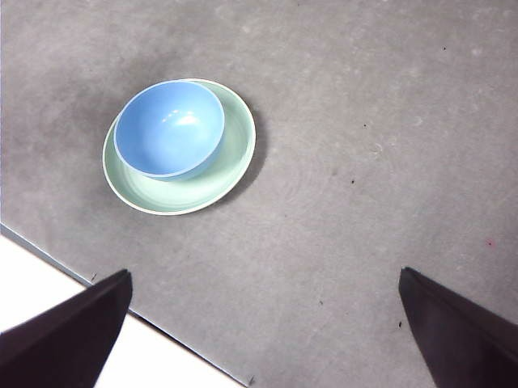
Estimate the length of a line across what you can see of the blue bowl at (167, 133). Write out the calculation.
Actual size ≈ 13.0 cm
Opposite edges: (149, 176), (189, 81)
Size in the image = √((189 - 149)² + (176 - 81)²) = 103 px
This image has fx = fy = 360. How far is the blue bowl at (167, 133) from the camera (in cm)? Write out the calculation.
Depth = focal length · actual size / size in the image = 360 · 13.0 / 103 = 45.4 cm
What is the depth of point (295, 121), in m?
0.49
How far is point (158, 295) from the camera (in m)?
0.42
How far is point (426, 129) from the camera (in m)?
0.46
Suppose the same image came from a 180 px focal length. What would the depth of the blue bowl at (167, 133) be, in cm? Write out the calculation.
Depth = focal length · actual size / size in the image = 180 · 13.0 / 103 = 22.7 cm
